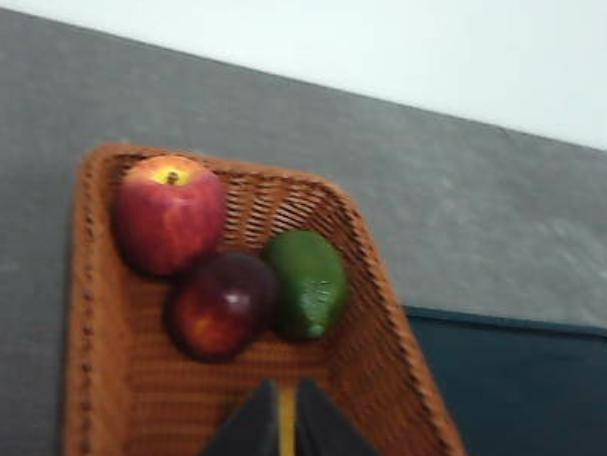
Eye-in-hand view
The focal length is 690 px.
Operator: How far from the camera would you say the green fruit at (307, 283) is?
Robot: From the viewpoint of this photo, the green fruit at (307, 283) is 0.418 m away.
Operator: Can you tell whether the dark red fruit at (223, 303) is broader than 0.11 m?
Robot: No
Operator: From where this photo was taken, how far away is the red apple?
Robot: The camera sees the red apple at a depth of 0.404 m.
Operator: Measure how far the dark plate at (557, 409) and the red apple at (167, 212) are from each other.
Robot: A string stretched from the dark plate to the red apple would measure 0.312 m.
